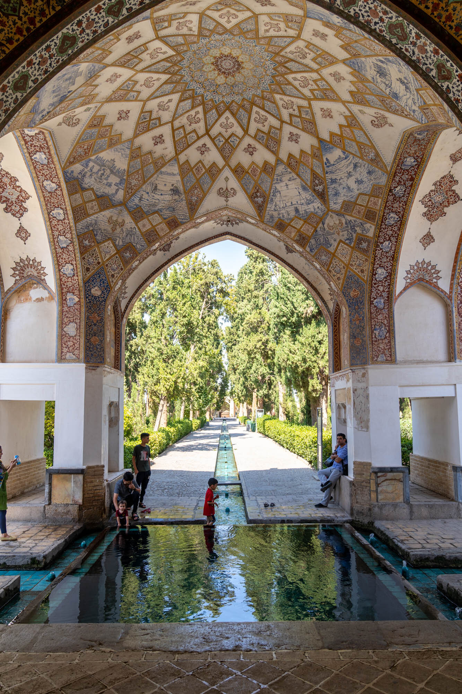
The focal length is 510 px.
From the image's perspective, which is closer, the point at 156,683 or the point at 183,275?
the point at 156,683

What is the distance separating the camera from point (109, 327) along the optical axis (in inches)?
305

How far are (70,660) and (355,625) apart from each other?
1.79 meters

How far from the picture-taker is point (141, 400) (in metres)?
16.8

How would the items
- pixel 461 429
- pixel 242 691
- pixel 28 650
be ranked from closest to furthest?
pixel 242 691 < pixel 28 650 < pixel 461 429

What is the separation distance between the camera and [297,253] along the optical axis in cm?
823

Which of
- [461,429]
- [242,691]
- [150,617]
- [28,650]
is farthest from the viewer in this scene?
[461,429]

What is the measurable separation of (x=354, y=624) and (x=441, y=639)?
54 centimetres

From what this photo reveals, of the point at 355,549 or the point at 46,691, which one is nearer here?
the point at 46,691

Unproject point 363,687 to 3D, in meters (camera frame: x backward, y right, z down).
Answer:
(-2.58, 0.68, 1.73)

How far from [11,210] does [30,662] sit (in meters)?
5.61

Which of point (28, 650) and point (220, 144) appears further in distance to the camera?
point (220, 144)

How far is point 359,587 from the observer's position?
176 inches

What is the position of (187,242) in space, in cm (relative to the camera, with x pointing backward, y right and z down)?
(-870, -74, -179)

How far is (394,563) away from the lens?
5.37 meters

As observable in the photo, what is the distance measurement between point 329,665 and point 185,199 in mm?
6398

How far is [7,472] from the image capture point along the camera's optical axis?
18.2ft

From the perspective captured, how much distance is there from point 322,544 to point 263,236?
4.98 m

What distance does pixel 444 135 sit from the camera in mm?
5820

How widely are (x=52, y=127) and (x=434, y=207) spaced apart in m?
4.98

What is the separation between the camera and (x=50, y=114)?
531 cm

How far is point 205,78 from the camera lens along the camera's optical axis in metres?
6.30

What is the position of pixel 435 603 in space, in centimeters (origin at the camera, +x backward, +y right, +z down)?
(-416, 168, 211)
